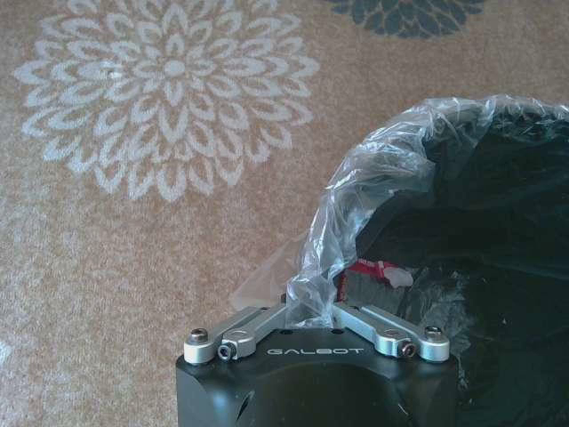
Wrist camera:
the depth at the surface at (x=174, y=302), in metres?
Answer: It's about 0.440 m away.
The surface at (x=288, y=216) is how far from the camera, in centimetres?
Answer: 48.9 cm, roughly.
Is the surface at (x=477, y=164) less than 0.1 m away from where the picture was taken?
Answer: no
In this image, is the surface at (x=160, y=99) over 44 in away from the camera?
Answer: no
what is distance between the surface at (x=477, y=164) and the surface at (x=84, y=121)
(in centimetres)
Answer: It comes to 51.6 cm.
